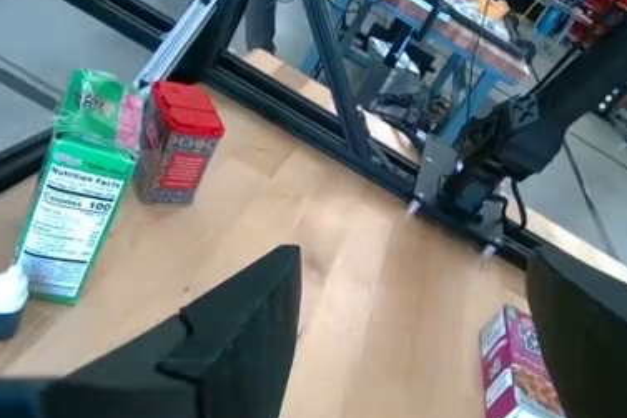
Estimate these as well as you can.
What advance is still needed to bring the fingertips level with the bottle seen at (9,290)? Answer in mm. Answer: ~147 millimetres
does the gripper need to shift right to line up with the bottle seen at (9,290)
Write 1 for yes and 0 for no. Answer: 0
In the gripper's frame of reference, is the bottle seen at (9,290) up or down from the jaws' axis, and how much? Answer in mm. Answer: 99 millimetres down
